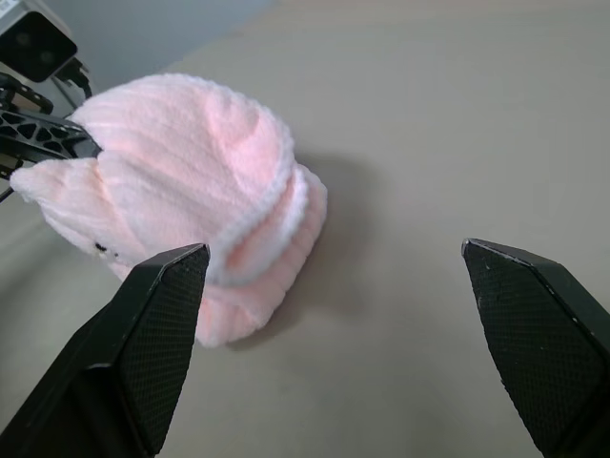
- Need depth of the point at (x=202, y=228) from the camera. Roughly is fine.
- 17 cm
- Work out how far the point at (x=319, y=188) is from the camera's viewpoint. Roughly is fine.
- 22 cm
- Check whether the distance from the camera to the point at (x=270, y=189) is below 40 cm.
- Yes
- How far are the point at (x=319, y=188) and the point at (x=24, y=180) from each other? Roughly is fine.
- 15 cm
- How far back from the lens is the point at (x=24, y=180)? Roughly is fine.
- 17 cm
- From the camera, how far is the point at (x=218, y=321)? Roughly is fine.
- 18 cm
